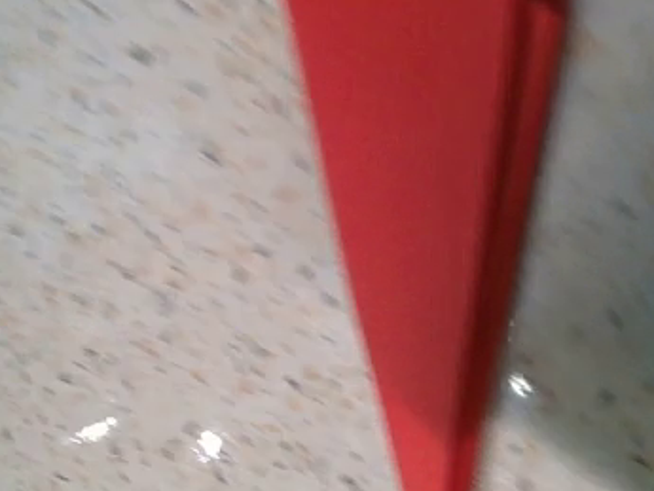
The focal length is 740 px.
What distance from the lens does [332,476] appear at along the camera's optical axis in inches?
5.28

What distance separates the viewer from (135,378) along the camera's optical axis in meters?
0.167

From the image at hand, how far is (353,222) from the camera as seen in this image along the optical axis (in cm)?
11.6

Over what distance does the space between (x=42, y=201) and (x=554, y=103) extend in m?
0.124

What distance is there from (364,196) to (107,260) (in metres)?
0.074

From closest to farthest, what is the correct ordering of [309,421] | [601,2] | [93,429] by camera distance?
[601,2] < [309,421] < [93,429]

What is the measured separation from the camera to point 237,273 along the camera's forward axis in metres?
0.137

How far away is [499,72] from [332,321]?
0.165 ft

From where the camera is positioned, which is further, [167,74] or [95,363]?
[95,363]

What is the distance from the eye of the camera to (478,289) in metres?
0.104

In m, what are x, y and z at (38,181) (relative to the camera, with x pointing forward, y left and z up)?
(0.172, 0.068, 0.015)

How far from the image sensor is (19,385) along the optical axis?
20.5 cm

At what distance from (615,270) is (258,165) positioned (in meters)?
0.060

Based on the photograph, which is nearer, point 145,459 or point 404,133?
point 404,133

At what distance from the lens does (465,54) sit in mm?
96

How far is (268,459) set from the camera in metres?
0.144

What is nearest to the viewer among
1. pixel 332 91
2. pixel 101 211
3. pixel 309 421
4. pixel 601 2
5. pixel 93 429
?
pixel 601 2

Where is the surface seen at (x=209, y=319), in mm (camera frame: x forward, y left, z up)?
(145, 23, -15)

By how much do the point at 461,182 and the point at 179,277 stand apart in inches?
2.69

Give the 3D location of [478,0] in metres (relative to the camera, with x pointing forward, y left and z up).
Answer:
(0.093, -0.018, 0.030)

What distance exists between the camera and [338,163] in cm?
11.5

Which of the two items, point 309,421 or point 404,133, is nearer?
point 404,133
